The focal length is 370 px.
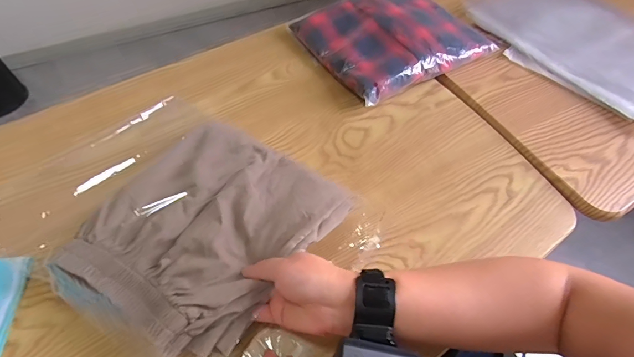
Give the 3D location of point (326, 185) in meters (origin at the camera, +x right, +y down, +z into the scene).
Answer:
(0.013, 0.009, 0.442)

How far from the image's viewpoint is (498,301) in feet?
0.986

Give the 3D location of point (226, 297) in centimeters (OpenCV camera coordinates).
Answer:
(-8.3, 11.1, 35.5)

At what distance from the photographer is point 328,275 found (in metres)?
0.334

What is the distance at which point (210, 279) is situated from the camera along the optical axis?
0.375 m

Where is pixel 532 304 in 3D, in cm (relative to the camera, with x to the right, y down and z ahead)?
(18.3, 10.7, 29.6)

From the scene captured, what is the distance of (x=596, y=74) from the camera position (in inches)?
23.21

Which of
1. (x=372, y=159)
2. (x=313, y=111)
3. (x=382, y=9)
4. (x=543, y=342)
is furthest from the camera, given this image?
(x=382, y=9)

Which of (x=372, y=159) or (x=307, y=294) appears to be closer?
(x=307, y=294)

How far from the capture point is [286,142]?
554mm

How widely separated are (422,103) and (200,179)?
0.355 metres

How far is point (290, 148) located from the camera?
0.544m

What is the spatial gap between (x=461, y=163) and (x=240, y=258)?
324 millimetres

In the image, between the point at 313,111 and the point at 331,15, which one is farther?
the point at 331,15

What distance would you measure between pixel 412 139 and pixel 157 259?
36.0 centimetres

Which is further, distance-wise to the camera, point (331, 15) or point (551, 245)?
point (331, 15)

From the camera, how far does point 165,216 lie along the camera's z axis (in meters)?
0.415

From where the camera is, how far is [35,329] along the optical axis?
0.402m

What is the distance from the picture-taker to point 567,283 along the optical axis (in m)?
0.299

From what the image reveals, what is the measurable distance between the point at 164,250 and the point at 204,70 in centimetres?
36.4

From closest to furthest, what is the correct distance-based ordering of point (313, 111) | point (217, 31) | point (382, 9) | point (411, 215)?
point (411, 215)
point (313, 111)
point (382, 9)
point (217, 31)

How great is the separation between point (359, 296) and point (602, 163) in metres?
0.432

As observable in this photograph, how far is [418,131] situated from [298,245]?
0.892ft
